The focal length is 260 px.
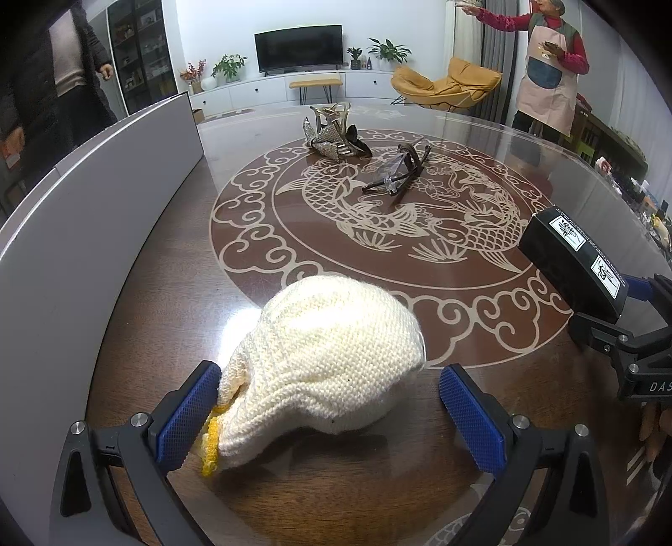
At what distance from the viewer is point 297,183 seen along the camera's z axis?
23.4cm

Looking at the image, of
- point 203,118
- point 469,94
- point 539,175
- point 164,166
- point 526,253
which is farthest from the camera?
point 203,118

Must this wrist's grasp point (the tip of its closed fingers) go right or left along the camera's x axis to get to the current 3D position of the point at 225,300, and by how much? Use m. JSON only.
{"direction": "left", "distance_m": 0.067}

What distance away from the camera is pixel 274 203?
8.47 inches

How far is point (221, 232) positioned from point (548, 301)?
26.3 cm

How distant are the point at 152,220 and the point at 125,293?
0.088 m

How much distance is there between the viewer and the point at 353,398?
0.080 m

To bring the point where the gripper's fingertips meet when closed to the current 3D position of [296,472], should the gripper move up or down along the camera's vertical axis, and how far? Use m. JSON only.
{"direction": "down", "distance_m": 0.048}

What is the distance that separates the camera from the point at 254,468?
3.70 inches

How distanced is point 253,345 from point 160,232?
0.190 meters

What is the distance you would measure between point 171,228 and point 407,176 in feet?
0.757

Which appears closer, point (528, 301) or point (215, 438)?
point (215, 438)

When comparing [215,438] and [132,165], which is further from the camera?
[132,165]

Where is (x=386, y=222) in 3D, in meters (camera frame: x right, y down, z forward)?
(0.042, -0.051, 0.192)

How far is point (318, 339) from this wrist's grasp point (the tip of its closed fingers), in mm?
46

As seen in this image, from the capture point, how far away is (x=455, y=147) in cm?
29.8

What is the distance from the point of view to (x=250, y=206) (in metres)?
0.216

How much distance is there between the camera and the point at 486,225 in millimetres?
190

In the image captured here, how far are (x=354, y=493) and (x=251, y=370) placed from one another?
0.072 m

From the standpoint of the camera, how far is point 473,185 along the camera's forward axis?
231 mm

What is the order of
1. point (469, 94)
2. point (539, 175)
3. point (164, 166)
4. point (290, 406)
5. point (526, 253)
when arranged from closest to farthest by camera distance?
1. point (290, 406)
2. point (526, 253)
3. point (164, 166)
4. point (539, 175)
5. point (469, 94)

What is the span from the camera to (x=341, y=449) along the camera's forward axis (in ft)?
0.330

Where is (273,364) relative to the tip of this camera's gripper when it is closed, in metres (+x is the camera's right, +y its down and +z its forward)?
(-0.020, -0.008, -0.044)

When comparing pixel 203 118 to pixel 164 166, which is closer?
pixel 164 166

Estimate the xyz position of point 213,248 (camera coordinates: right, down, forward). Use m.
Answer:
(-0.092, -0.030, 0.184)

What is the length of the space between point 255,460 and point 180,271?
0.143 meters

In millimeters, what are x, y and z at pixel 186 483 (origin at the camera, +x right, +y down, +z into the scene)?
(-72, 98, 85)
